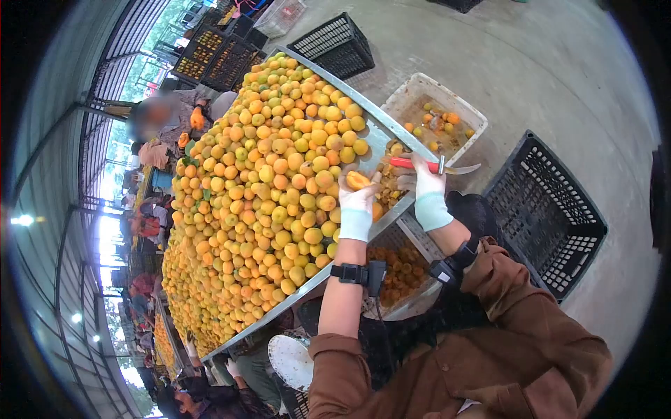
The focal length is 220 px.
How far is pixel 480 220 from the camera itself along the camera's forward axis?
33.6 cm

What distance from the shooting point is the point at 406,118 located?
0.918 meters

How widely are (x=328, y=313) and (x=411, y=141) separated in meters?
0.408

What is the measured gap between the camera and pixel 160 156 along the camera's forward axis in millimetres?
2057

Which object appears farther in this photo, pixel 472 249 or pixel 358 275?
pixel 358 275

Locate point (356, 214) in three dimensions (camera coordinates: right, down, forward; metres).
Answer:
(0.030, 0.028, 0.397)

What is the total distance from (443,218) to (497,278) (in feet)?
0.494

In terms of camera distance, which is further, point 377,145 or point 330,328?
point 377,145

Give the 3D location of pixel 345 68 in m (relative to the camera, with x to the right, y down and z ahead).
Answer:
(0.032, -0.735, 1.051)

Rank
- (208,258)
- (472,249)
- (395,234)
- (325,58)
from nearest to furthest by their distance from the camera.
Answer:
(472,249) < (208,258) < (395,234) < (325,58)

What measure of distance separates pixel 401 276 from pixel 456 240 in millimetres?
541

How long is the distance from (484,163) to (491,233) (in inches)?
20.34

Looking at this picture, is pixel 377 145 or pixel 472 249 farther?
pixel 377 145

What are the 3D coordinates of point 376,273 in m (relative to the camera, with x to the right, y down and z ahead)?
(0.065, 0.134, 0.371)

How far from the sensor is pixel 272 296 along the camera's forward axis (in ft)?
1.941

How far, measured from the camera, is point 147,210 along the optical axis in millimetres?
1294

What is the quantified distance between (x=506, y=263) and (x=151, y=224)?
2184 millimetres

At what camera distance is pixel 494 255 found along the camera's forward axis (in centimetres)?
28.3

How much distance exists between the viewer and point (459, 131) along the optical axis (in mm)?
781

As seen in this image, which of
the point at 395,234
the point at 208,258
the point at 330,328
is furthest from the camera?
the point at 395,234

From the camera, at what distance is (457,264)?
1.042ft

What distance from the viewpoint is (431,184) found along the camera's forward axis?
1.148 feet

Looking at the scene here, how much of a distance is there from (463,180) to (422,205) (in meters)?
0.541
